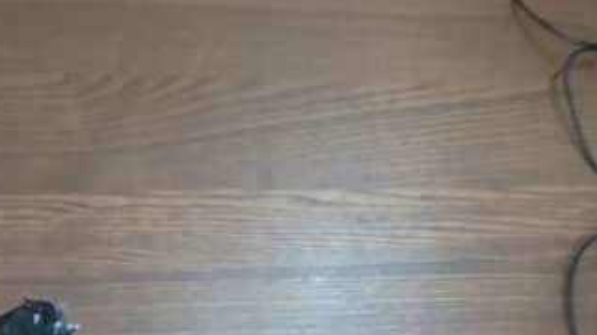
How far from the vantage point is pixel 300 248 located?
554 mm

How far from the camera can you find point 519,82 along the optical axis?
25.62 inches

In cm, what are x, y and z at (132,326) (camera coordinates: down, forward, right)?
(12.7, 51.5, -13.2)

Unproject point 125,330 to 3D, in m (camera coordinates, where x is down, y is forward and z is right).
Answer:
(0.130, 0.513, -0.137)

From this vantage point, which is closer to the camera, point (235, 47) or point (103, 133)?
point (103, 133)

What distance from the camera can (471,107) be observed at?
2.073 ft

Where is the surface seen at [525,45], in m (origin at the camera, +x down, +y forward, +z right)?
(-0.142, 0.674, 0.264)

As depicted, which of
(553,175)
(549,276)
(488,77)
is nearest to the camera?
(549,276)

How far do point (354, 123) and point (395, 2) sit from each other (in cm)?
16.7

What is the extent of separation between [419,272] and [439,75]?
21.9cm

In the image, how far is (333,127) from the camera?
1.985 feet

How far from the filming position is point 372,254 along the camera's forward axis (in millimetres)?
559

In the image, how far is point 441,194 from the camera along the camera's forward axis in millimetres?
589

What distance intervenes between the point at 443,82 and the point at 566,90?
0.484ft

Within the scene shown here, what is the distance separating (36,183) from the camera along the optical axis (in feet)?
1.81

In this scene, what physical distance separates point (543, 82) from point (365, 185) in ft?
0.82

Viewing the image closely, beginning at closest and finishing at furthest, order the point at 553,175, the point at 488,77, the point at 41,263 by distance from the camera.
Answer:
the point at 41,263
the point at 553,175
the point at 488,77

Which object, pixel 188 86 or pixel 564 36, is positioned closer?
pixel 188 86

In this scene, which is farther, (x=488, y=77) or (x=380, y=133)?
(x=488, y=77)

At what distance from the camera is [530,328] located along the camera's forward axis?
546 millimetres

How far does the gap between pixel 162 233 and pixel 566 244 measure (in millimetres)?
384

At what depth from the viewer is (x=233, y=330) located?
20.54 inches

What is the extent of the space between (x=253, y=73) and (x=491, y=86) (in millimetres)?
259
